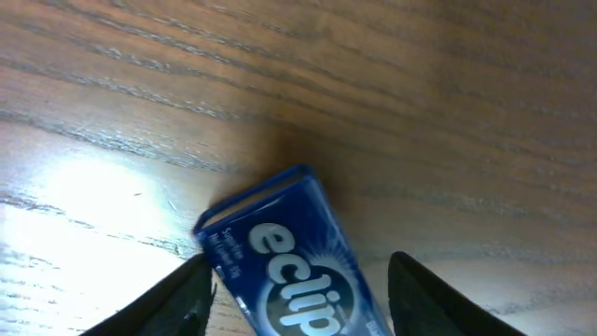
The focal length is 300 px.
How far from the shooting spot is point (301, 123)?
0.100 meters

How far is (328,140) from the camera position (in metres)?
0.102

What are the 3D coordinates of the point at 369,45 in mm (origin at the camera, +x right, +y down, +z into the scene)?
(24, -39, 97)

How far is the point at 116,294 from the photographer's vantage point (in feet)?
0.349

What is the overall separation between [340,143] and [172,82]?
5.7cm

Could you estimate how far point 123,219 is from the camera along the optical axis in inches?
3.98

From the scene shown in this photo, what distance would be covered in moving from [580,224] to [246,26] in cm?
14.8

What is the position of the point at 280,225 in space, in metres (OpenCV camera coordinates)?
(-0.004, 0.016, 0.083)

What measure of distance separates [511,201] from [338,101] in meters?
0.079

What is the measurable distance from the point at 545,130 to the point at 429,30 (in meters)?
0.059

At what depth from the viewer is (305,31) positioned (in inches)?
3.71

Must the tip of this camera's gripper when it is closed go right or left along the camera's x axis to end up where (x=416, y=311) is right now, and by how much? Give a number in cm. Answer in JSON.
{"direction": "right", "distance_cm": 3.0}

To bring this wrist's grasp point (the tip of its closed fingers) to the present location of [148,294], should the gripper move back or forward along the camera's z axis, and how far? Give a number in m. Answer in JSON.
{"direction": "back", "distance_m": 0.028}

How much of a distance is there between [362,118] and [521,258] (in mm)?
90

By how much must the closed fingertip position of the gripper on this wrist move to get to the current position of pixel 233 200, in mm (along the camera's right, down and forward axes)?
(-21, -23, 6)

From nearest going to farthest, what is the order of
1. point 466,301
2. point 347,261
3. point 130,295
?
point 466,301
point 347,261
point 130,295

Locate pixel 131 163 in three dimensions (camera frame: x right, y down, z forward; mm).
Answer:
(-53, -1, 97)

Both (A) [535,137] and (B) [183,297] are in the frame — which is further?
(A) [535,137]

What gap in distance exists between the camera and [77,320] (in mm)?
107

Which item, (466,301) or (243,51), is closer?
(466,301)

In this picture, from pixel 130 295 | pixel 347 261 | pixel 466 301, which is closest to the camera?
pixel 466 301

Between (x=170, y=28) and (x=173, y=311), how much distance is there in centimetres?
7.8

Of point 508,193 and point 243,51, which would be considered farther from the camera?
point 508,193

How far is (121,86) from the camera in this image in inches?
3.63

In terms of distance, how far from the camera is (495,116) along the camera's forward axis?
4.21 inches

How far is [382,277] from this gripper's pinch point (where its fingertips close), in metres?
0.041

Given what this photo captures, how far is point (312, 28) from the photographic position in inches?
3.71
